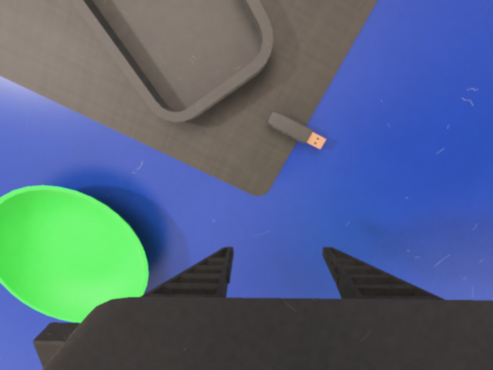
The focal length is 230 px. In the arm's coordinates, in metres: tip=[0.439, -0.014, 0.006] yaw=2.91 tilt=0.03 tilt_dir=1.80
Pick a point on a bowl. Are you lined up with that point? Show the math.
Bowl: pixel (67, 252)
Going straight down, the gripper lands at: (265, 186)
Error right in the picture ≈ -0.179 m
Error up in the picture ≈ -0.060 m
Picture right, in the arm's axes = (cos(yaw), sin(yaw)) = (cos(2.91), sin(2.91)) = (-0.973, 0.230)
Picture up, in the arm's axes = (-sin(yaw), cos(yaw)) = (-0.230, -0.973)
Move = error right * picture right + error up * picture up = -0.179 * (-0.973, 0.230) + (-0.060) * (-0.230, -0.973) = (0.188, 0.017) m
Goal = tip + move = (0.439, -0.014) + (0.188, 0.017) = (0.627, 0.003) m
Distance to move = sqrt(0.188^2 + 0.017^2) = 0.189 m
Lined up (within 0.02 m)? 0.189 >= 0.02, so no
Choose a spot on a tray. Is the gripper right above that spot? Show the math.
Tray: pixel (182, 48)
Going straight down, the gripper lands at: (265, 186)
Error right in the picture ≈ -0.055 m
Error up in the picture ≈ 0.099 m
Picture right, in the arm's axes = (cos(yaw), sin(yaw)) = (cos(2.91), sin(2.91)) = (-0.973, 0.230)
Picture up, in the arm's axes = (-sin(yaw), cos(yaw)) = (-0.230, -0.973)
Move = error right * picture right + error up * picture up = -0.055 * (-0.973, 0.230) + 0.099 * (-0.230, -0.973) = (0.031, -0.109) m
Goal = tip + move = (0.439, -0.014) + (0.031, -0.109) = (0.470, -0.123) m
Distance to move = sqrt(0.031^2 + (-0.109)^2) = 0.113 m
Lined up (within 0.02 m)? 0.113 >= 0.02, so no
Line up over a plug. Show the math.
Plug: pixel (294, 129)
Going straight down, the gripper lands at: (265, 186)
Error right in the picture ≈ 0.019 m
Error up in the picture ≈ 0.045 m
Picture right, in the arm's axes = (cos(yaw), sin(yaw)) = (cos(2.91), sin(2.91)) = (-0.973, 0.230)
Picture up, in the arm's axes = (-sin(yaw), cos(yaw)) = (-0.230, -0.973)
Move = error right * picture right + error up * picture up = 0.019 * (-0.973, 0.230) + 0.045 * (-0.230, -0.973) = (-0.029, -0.039) m
Goal = tip + move = (0.439, -0.014) + (-0.029, -0.039) = (0.410, -0.053) m
Distance to move = sqrt((-0.029)^2 + (-0.039)^2) = 0.049 m
Lined up to begin with (within 0.02 m)? 0.049 >= 0.02, so no
